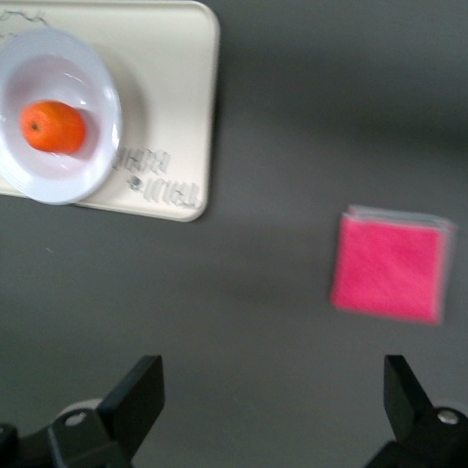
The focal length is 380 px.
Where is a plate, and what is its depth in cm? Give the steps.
Location: (94, 165)
Edges: (49, 27), (49, 203)
Size in pixels = 203 − 27 = 176 px
True size ≈ 22.9 cm
Depth = focal length × true size / size in pixels = 380 × 22.9 / 176 = 49.4 cm
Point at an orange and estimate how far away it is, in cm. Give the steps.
Location: (52, 128)
Edges: (53, 100), (53, 153)
Size in pixels = 153 − 100 = 53 px
True size ≈ 6.5 cm
Depth = focal length × true size / size in pixels = 380 × 6.5 / 53 = 46.6 cm
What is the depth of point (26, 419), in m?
0.62
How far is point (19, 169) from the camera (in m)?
0.53
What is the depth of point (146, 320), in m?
0.54
